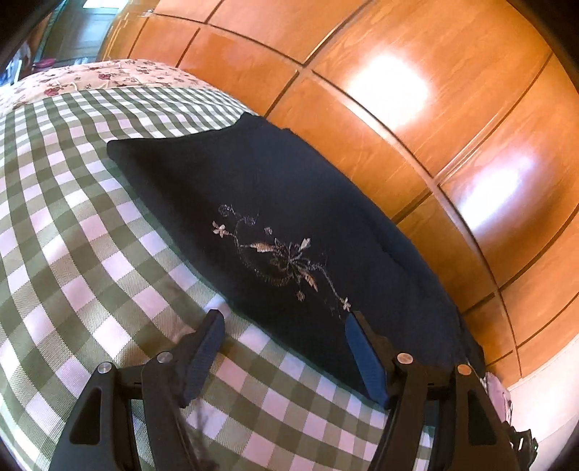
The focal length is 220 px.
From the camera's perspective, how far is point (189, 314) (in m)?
0.11

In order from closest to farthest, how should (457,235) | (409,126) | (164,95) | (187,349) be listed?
(187,349) < (164,95) < (409,126) < (457,235)

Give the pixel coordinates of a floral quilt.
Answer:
[90,78]

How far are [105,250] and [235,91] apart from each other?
1.863ft

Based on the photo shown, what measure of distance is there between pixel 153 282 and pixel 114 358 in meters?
0.05

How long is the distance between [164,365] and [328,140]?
52.3 cm

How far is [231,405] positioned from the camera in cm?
8.8

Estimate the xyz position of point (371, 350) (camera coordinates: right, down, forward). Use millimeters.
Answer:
(34, 40, 78)

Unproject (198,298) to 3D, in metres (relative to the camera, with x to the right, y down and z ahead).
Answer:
(-0.049, 0.027, 0.115)

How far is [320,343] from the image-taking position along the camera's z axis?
14.5cm

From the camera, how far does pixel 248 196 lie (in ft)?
0.63

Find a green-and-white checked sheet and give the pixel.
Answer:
[72, 253]

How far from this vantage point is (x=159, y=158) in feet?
0.48

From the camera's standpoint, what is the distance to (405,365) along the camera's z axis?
0.07m

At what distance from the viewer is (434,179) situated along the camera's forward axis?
1.376ft

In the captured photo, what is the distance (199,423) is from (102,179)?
15.8 centimetres

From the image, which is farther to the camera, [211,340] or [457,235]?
[457,235]

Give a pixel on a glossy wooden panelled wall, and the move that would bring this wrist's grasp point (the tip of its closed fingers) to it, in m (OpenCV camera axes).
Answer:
[415,108], offset (0.286, -0.347, 0.227)

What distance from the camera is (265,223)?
0.19 m

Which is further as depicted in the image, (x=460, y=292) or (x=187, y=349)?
(x=460, y=292)
